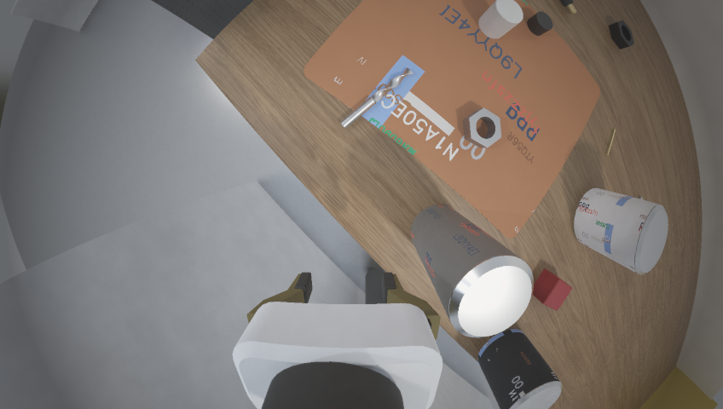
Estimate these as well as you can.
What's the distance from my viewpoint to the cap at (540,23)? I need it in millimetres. 180
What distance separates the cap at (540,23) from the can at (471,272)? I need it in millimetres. 267
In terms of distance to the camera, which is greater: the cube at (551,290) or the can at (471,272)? cube
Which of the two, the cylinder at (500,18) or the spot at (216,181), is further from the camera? spot at (216,181)
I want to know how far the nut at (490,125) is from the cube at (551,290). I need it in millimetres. 196
